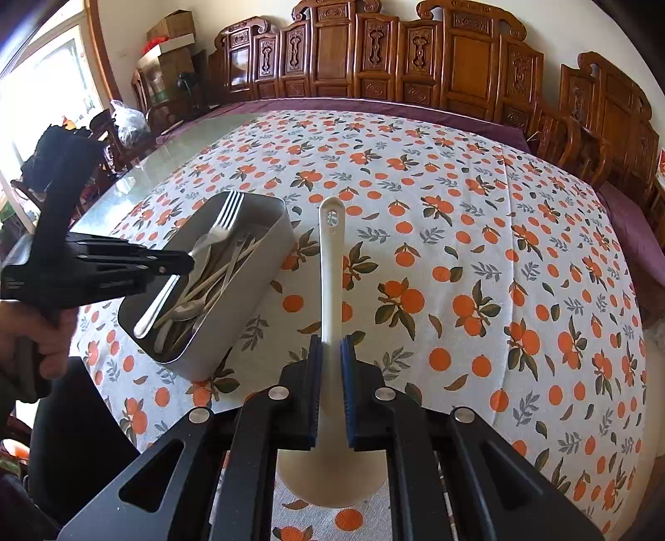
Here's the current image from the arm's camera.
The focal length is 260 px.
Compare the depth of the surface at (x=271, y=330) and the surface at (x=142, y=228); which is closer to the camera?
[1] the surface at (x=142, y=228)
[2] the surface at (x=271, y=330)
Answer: [2] the surface at (x=271, y=330)
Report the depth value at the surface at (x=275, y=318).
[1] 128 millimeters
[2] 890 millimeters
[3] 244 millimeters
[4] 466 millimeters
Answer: [3] 244 millimeters
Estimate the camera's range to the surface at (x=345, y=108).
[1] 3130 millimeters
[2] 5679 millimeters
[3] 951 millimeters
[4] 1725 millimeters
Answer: [3] 951 millimeters
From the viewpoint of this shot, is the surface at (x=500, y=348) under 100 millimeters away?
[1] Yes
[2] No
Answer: [2] No
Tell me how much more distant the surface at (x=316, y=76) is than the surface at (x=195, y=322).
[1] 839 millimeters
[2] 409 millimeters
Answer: [1] 839 millimeters
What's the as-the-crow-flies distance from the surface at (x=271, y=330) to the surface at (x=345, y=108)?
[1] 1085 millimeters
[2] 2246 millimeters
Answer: [1] 1085 millimeters
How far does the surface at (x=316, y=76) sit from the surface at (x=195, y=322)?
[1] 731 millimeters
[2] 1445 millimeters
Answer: [2] 1445 millimeters
